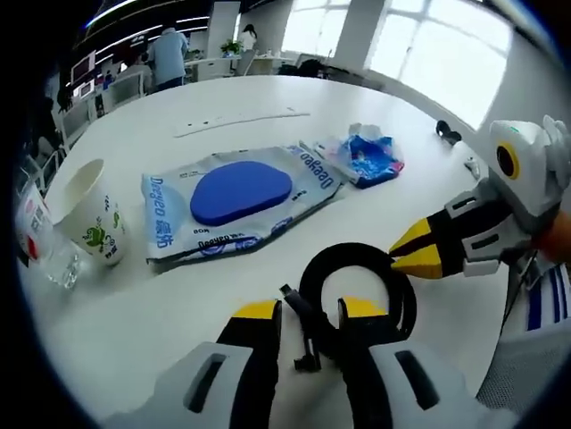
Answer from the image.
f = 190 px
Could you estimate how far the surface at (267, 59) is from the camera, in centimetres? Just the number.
215.6
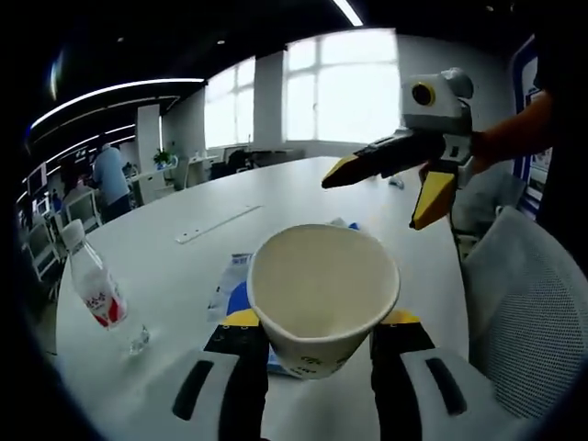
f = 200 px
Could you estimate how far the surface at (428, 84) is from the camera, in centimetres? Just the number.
12.5
